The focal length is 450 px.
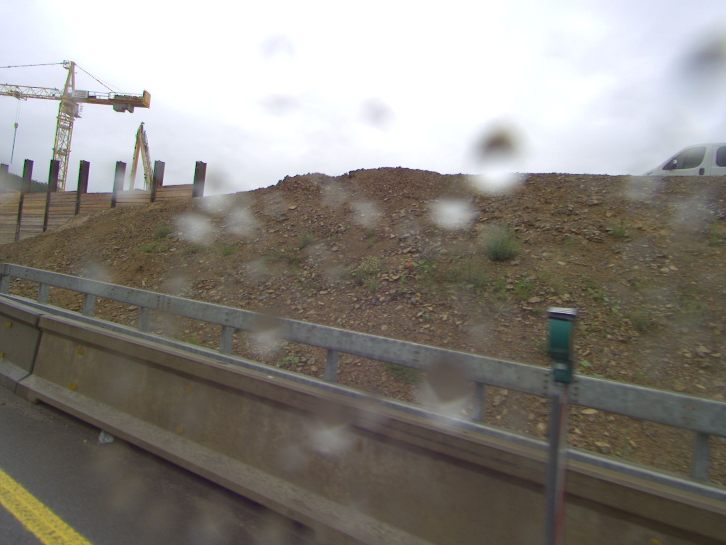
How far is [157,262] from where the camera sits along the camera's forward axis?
37.7 feet

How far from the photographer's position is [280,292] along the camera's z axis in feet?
30.9

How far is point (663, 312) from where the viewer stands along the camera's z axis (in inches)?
268

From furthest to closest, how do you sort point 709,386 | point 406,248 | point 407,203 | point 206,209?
point 206,209 → point 407,203 → point 406,248 → point 709,386

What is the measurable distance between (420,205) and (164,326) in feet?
22.5

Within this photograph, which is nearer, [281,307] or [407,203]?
[281,307]

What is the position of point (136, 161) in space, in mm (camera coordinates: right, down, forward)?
(-25856, -12101, 50957)

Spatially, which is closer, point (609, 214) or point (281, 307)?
point (281, 307)

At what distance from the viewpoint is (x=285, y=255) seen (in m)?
10.8

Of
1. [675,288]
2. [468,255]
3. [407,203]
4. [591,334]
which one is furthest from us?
[407,203]

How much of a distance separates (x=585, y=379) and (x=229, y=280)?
866 cm

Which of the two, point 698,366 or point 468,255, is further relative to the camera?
point 468,255

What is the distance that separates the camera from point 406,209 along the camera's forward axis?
11.9 m

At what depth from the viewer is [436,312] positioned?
25.1 ft

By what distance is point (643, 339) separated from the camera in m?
6.31

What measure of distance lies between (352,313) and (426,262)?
2142 millimetres

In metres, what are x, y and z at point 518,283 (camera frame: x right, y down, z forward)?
(2.74, 0.19, 7.95)

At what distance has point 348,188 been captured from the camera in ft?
47.3

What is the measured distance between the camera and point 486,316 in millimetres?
7389

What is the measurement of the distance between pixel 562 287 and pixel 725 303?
7.15 feet

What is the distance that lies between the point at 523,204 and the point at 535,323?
4638 millimetres

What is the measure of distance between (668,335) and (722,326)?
0.69m

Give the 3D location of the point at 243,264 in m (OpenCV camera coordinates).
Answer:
(-2.90, -0.19, 10.89)
